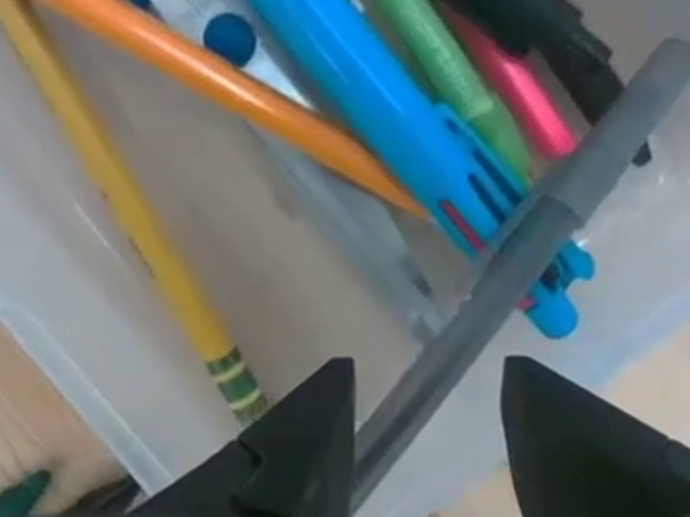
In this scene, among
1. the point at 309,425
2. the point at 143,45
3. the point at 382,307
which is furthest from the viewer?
the point at 382,307

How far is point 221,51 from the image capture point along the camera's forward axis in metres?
0.13

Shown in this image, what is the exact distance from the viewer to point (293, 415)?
82 millimetres

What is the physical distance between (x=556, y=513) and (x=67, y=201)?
0.379 ft

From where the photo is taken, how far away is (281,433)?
7.7 cm

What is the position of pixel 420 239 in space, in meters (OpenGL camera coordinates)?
(0.016, 0.004, -0.141)

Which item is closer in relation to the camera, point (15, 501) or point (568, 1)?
point (568, 1)

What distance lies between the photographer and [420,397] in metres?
0.12

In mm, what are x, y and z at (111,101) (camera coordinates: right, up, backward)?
(-48, 33, -138)

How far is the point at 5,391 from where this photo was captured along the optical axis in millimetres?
146

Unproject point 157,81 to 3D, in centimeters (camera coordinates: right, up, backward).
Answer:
(-3.9, 3.7, -13.7)

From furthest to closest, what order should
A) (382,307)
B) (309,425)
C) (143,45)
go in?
(382,307) > (143,45) > (309,425)

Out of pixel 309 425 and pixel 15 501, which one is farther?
pixel 15 501

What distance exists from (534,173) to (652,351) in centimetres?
5.3

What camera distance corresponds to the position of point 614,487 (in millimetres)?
66

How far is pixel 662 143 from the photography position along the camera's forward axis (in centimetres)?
14.4

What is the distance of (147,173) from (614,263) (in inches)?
4.15

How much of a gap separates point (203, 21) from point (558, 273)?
0.09 m

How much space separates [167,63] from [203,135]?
17 mm

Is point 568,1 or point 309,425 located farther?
point 568,1

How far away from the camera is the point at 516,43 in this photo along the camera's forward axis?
0.418ft

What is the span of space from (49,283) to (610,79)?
0.407 ft

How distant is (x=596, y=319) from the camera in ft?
0.48
